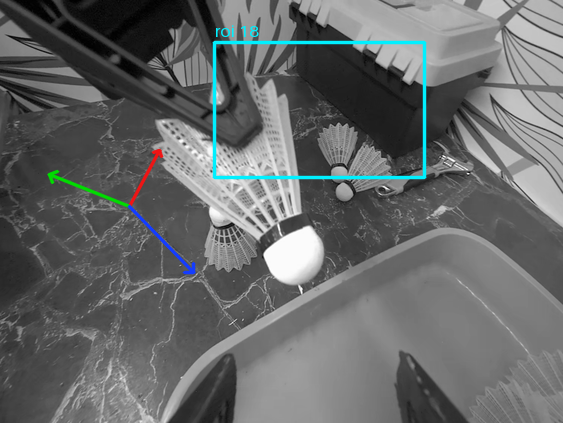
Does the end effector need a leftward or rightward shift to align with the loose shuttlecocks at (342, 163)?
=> Right
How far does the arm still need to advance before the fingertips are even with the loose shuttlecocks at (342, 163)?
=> ~32.0 cm
